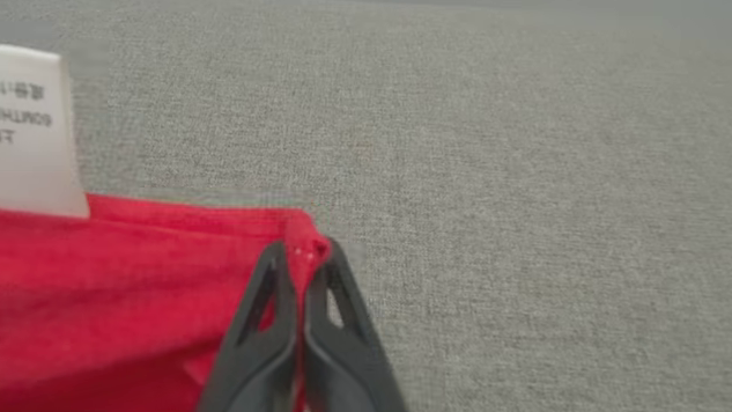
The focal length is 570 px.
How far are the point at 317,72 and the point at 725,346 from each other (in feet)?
0.606

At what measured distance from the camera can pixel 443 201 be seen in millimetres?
209

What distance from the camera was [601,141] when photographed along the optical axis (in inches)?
9.79

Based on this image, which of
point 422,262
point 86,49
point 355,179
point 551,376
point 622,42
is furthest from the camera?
point 622,42

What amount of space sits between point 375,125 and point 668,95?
0.146 meters

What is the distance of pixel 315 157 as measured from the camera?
0.217 meters

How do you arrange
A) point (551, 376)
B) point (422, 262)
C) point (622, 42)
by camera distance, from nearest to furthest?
point (551, 376) → point (422, 262) → point (622, 42)

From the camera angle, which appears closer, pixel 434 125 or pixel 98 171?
pixel 98 171

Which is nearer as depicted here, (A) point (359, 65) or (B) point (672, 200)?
(B) point (672, 200)

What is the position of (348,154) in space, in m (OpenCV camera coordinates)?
(-0.007, -0.020, 0.221)

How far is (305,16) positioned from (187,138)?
0.433ft

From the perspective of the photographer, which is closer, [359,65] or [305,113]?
[305,113]

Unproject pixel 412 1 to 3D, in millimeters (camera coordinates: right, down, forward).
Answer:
(46, -211, 600)

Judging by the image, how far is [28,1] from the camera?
29.9 cm

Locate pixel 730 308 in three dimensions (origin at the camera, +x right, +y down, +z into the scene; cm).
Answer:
(11.5, 3.2, 19.5)

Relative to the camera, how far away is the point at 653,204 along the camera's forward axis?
22.4cm

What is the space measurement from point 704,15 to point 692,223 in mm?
473

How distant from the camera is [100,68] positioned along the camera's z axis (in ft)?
0.811

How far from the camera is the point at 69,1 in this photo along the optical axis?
30.5 centimetres

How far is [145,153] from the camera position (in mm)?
208

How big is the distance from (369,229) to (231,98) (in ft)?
0.301

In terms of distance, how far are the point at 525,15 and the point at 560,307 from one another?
219mm

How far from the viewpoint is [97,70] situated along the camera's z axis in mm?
247
